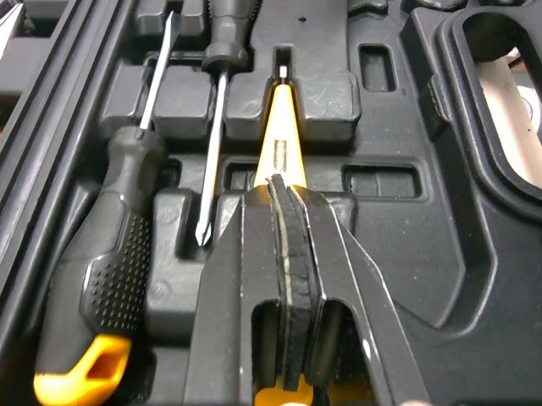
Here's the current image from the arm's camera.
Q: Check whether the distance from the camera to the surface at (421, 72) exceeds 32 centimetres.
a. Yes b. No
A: b.
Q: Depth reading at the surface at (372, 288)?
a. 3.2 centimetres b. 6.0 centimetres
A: b.
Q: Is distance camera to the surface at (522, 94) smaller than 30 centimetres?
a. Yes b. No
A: a.
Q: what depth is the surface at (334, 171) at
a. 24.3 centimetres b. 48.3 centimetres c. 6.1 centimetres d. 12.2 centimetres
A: d.
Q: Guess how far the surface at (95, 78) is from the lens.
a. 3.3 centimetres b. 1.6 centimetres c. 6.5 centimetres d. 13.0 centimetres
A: d.
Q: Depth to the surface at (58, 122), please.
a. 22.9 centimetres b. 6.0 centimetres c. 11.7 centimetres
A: c.
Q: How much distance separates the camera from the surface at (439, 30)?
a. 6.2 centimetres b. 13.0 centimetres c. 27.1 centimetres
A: b.
